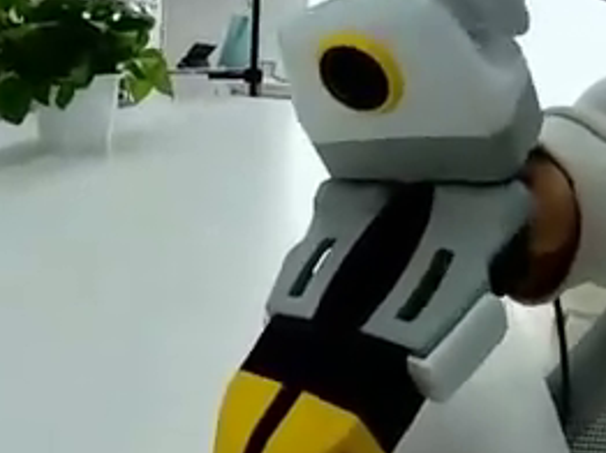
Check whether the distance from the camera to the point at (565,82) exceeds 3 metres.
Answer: yes
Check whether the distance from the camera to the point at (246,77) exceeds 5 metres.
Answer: no
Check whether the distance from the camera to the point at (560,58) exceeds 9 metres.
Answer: no
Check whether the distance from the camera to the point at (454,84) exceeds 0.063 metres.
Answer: yes
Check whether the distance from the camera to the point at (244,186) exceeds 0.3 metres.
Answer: yes
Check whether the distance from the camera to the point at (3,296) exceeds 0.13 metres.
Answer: yes
